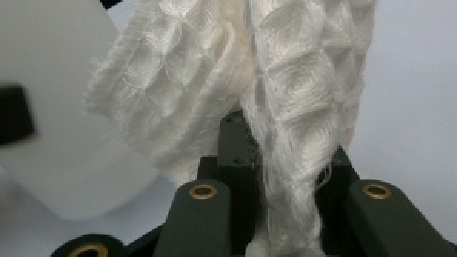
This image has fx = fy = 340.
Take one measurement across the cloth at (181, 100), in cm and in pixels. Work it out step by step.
True span ≈ 8.3 cm
Edge pixels: (89, 88), (353, 125)
Apparent span = √((353 - 89)² + (125 - 88)²) = 267 px
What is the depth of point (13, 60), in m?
0.130
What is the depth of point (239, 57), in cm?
9.4
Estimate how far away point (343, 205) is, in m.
0.077
